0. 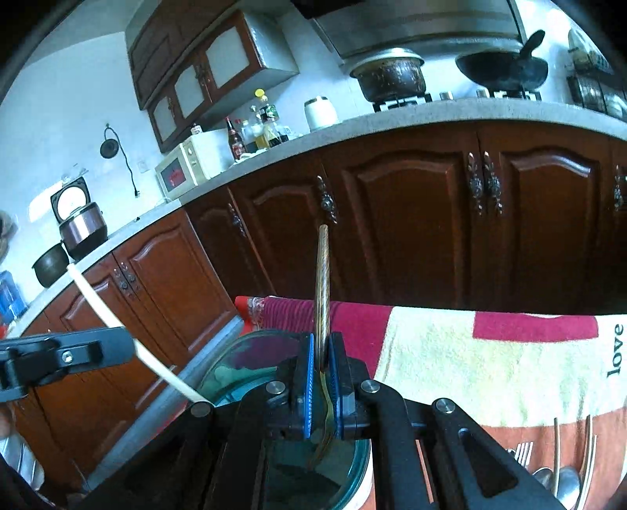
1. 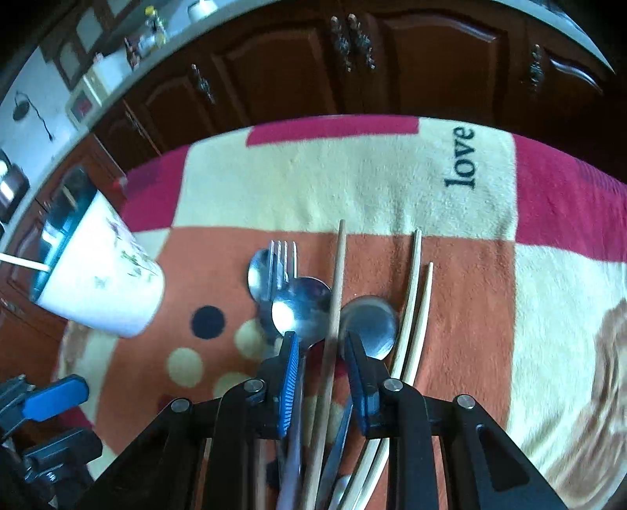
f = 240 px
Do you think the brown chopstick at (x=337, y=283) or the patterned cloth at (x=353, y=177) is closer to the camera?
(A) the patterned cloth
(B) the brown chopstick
B
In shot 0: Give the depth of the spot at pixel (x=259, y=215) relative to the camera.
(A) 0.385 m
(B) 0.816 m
B
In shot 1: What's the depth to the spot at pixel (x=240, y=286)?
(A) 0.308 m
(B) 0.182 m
B
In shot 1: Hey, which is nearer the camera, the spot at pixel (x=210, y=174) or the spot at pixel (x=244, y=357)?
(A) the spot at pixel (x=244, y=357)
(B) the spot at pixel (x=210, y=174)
A
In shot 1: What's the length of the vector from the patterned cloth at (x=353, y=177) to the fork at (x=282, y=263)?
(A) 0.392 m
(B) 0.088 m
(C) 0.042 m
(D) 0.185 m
B
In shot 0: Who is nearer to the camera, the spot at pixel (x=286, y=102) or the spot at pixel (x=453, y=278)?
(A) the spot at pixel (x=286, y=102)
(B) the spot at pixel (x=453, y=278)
B
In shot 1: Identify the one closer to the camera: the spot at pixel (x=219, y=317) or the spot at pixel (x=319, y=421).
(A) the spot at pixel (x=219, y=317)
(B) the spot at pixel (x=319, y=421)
B
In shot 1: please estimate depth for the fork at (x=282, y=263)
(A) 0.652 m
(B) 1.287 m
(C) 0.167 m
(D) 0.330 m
C
